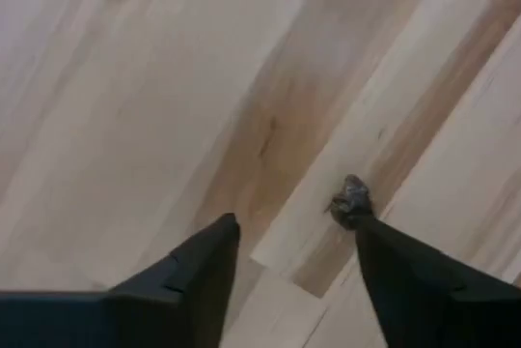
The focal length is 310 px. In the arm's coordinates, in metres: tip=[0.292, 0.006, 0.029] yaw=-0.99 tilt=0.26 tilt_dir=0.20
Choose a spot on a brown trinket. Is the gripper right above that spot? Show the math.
Brown trinket: at (351, 198)
Going straight down, the gripper lands at: (284, 207)
Gap right in the image ≈ 0.032 m
Gap up in the image ≈ 0.004 m
Image right, in the arm's axes = (cos(yaw), sin(yaw)) = (cos(-0.99), sin(-0.99)) = (0.549, -0.836)
Image up, in the arm's axes = (-sin(yaw), cos(yaw)) = (0.836, 0.549)
Move = gap right · image right + gap up · image up = 0.032 · (0.549, -0.836) + 0.004 · (0.836, 0.549) = (0.021, -0.025) m
Goal = tip + move = (0.292, 0.006) + (0.021, -0.025) = (0.313, -0.019) m
Distance to move = √(0.021² + (-0.025)²) = 0.033 m
Lined up (within 0.02 m)? 0.033 ≥ 0.02, so no
